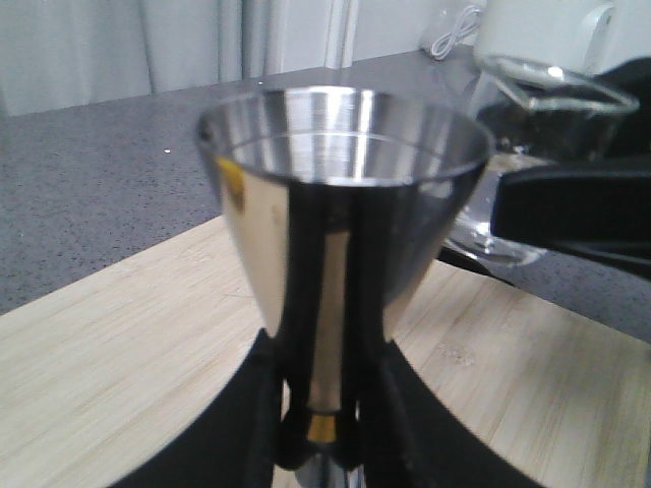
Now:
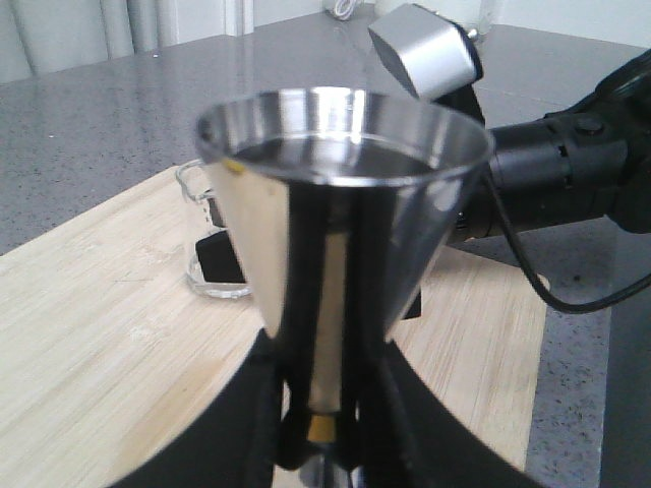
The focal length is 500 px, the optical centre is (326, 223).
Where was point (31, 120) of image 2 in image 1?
[149, 134]
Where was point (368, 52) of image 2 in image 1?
[461, 92]
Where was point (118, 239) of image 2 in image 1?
[228, 255]
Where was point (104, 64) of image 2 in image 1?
[214, 87]
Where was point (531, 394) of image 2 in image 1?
[641, 472]
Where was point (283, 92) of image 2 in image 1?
moved
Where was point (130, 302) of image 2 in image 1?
[239, 317]
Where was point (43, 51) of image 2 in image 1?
[163, 71]
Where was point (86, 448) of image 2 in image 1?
hidden
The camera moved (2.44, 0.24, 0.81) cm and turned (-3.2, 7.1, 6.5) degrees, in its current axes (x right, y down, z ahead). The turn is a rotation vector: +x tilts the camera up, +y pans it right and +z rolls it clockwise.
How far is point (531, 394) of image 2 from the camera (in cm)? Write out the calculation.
Same point in image 1: (641, 472)
Lens distortion: small
Corrected for the turn = (641, 472) rotated by (3.2, -7.1, -6.5) degrees = (576, 393)
Disparity in x = 576 - 531 = 45 px
Pixels from centre = 576 - 326 = 250 px
Depth = (focal length · move right - pixels from centre · move ahead) / disparity = (500 · 2.44 - 250 · 0.81) / 45 = (1220 - 202.5) / 45 = 1017.5 / 45 = 22.6 cm
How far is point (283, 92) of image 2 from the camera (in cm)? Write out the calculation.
Same point in image 1: it moved, so can't triangulate
Depth by eye ≈ 10.0 cm
